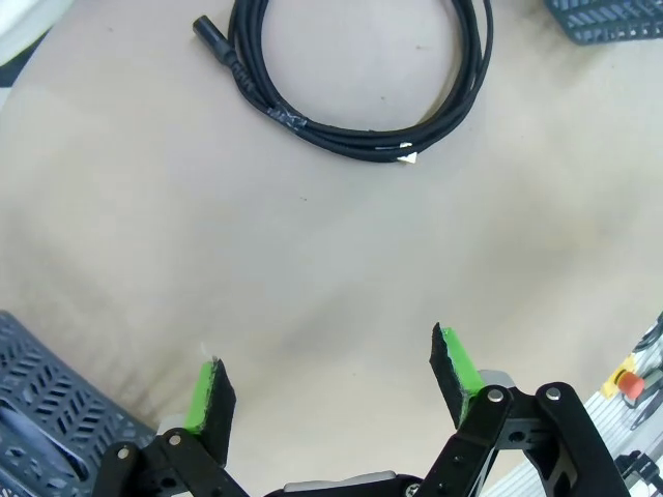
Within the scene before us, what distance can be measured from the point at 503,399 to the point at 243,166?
7.52 inches

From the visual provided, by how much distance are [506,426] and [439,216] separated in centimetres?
17.7

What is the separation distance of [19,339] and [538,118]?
0.429 metres

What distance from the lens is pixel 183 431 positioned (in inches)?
3.60

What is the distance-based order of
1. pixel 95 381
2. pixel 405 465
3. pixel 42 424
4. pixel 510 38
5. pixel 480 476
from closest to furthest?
pixel 480 476
pixel 42 424
pixel 510 38
pixel 95 381
pixel 405 465

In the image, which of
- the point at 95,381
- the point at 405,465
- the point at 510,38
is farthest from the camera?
the point at 405,465

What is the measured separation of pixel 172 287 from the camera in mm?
239

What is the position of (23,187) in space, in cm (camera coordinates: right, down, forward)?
(-22.3, -4.8, 20.3)

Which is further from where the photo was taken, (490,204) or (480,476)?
(490,204)

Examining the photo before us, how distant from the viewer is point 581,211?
0.860 feet

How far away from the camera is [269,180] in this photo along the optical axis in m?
0.227

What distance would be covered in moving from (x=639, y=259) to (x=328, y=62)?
343 millimetres

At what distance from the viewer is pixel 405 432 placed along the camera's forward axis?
301mm

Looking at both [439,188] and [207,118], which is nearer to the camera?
[207,118]

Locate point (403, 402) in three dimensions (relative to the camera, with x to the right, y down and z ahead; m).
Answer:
(0.059, 0.122, 0.290)

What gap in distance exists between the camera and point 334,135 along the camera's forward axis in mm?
215

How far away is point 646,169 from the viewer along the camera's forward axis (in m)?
0.260

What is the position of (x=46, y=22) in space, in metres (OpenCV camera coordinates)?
(-0.203, -0.164, 0.170)

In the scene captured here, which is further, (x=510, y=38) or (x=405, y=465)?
(x=405, y=465)

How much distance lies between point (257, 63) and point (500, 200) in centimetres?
18.8

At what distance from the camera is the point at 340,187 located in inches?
9.22

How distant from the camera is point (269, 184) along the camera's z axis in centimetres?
22.8
